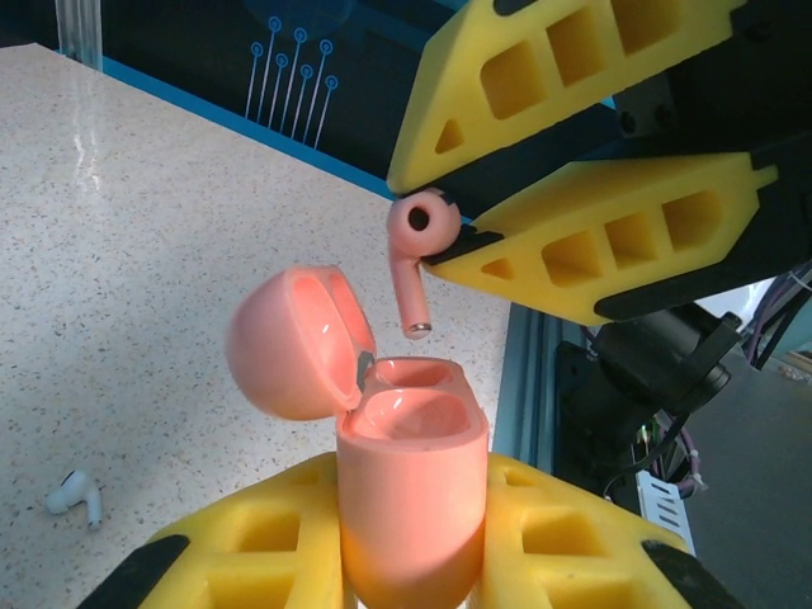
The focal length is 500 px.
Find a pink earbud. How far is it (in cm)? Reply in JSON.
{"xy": [424, 225], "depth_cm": 9.8}
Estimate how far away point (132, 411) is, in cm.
31.3
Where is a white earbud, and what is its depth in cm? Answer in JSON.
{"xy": [78, 489], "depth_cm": 26.0}
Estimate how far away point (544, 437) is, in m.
0.422
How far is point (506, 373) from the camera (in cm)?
48.5
